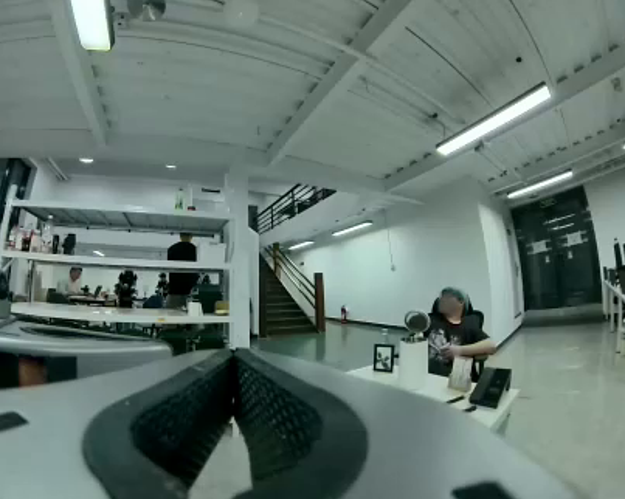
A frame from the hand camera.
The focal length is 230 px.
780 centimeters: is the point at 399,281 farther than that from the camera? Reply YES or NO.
NO
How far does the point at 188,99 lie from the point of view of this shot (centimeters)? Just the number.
164.6
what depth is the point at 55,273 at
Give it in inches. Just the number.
159.8
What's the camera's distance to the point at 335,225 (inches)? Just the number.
243.1
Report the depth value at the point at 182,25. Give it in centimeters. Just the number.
97.2
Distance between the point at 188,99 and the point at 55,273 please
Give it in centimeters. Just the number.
692.1
